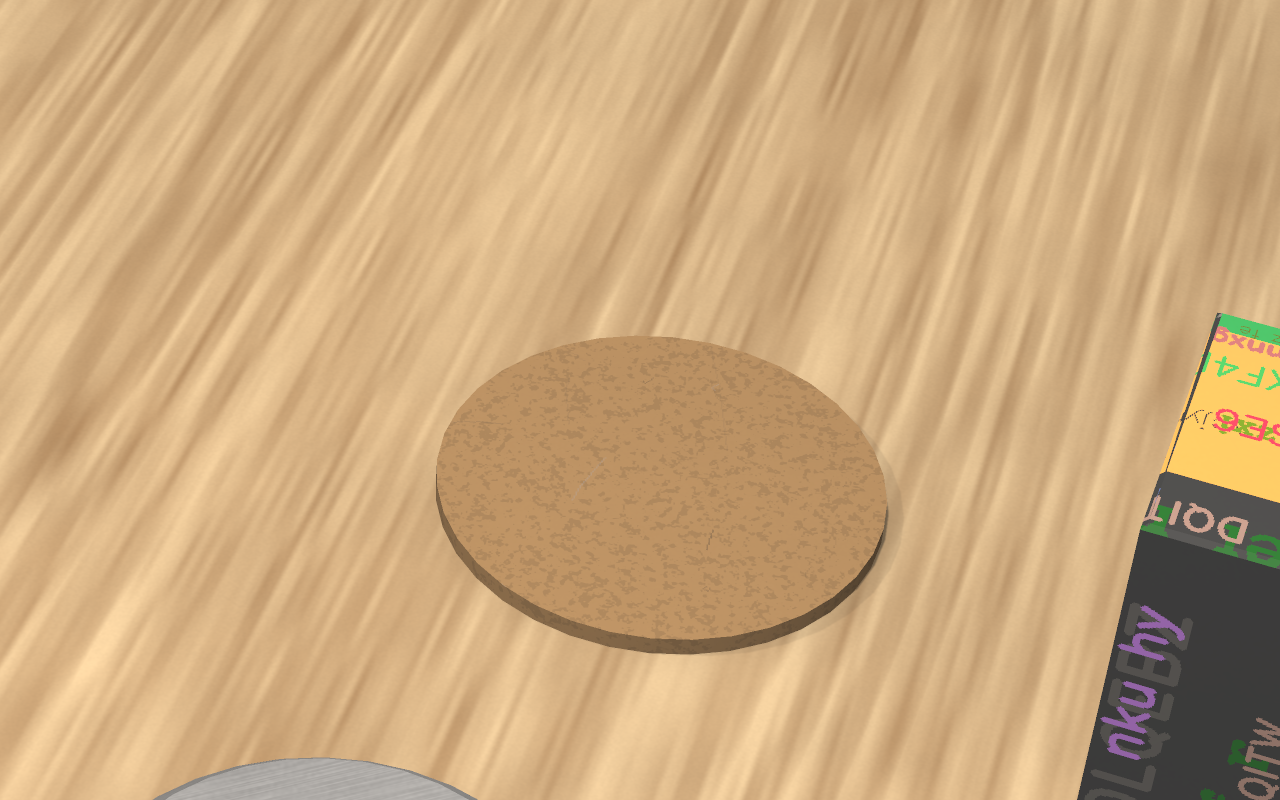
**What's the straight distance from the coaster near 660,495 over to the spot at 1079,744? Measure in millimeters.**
100 millimeters

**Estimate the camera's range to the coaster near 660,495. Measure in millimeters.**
739 millimeters

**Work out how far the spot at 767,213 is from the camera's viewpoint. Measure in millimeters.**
819 millimeters

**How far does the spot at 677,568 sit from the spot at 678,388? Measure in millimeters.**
54 millimeters

